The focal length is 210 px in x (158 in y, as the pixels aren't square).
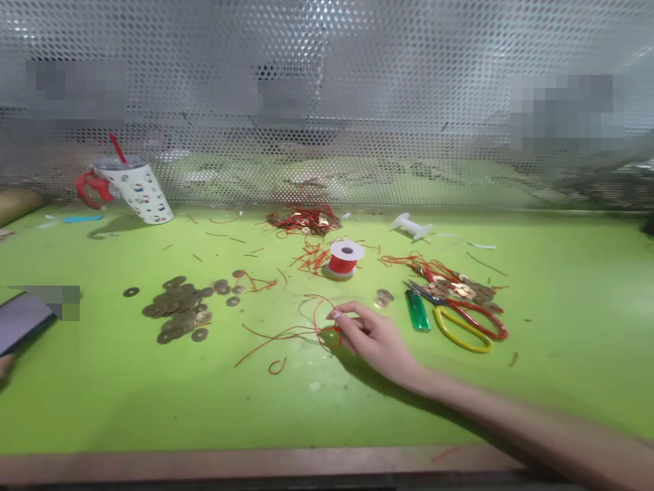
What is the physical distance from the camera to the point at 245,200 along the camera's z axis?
0.612m

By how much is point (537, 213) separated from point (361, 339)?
79.8 cm

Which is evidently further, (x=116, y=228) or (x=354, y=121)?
(x=354, y=121)

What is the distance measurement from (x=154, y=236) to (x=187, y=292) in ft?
0.762

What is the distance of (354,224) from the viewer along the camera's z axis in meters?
0.585

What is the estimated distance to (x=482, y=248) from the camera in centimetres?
56.6

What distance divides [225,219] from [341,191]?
40.6 cm

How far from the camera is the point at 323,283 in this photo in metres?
0.401

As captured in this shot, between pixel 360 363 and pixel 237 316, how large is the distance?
0.194m

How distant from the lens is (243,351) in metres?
0.278

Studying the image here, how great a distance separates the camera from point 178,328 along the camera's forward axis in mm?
289

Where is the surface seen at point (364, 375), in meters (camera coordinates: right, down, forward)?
(0.045, 0.218, 0.281)

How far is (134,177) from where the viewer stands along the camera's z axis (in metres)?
0.373

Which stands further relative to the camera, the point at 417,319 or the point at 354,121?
the point at 354,121

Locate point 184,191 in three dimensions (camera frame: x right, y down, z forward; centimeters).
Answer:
(-44.4, -22.4, 60.9)

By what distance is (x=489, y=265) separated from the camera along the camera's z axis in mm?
513

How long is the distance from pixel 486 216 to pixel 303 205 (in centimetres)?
51.6

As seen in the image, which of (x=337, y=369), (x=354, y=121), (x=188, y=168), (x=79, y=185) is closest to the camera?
(x=337, y=369)

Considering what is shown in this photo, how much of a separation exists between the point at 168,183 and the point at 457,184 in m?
1.061

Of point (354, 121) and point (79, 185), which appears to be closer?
point (79, 185)

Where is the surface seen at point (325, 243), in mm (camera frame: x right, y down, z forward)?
(-7, -5, 497)

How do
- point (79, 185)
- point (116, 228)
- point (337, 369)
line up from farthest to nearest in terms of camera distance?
point (116, 228) > point (79, 185) > point (337, 369)

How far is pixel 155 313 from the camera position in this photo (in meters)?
0.299
